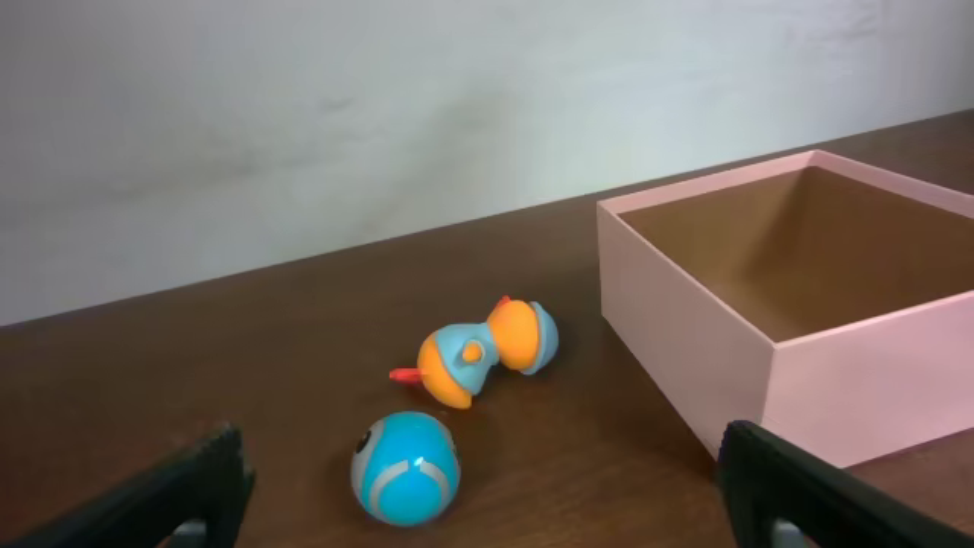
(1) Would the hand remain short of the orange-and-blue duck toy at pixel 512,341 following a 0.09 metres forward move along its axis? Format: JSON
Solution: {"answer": true}
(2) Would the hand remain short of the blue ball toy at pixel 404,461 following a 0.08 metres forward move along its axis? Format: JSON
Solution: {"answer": true}
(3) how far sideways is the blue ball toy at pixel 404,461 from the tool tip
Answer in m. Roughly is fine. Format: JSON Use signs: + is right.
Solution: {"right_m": -0.04}
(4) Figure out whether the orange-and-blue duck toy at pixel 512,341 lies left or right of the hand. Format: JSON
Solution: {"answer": "right"}
